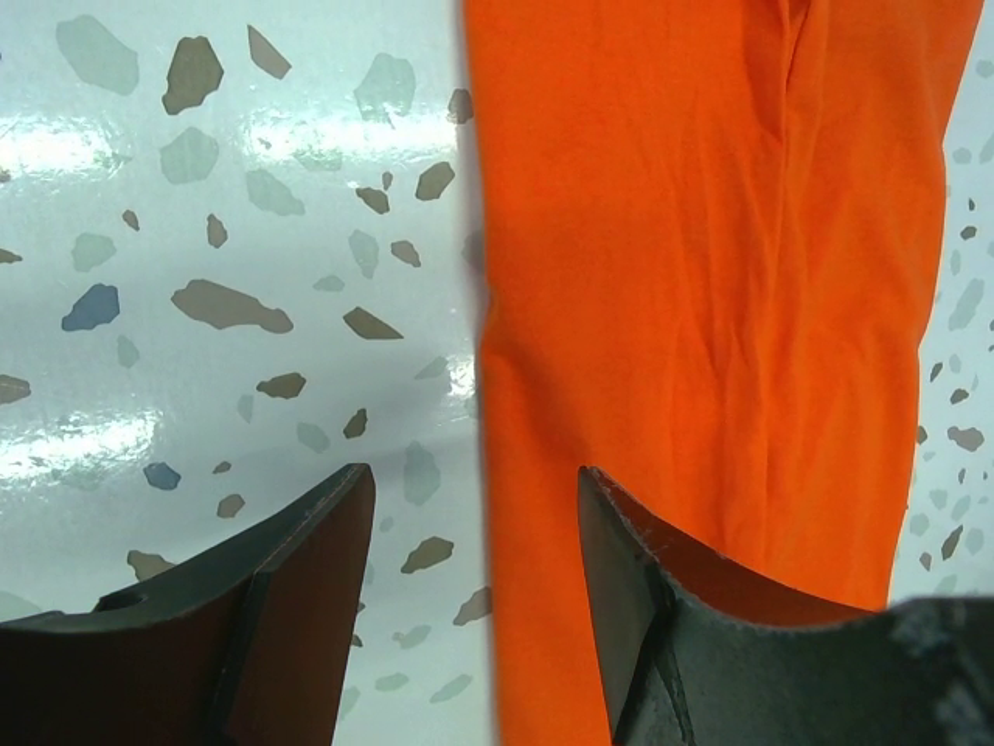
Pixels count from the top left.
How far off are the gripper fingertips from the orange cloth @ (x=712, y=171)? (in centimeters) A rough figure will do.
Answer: 14 cm.
